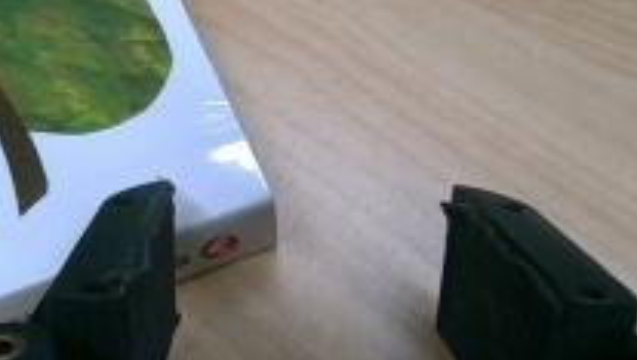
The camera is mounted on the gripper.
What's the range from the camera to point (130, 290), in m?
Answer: 0.069 metres
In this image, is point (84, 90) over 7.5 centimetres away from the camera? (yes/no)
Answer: Yes
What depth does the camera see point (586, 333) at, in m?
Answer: 0.068 metres
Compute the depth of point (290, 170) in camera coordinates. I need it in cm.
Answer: 12.8 centimetres
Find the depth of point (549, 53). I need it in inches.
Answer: 5.7 inches
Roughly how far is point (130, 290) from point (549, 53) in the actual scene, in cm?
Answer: 10.7 centimetres
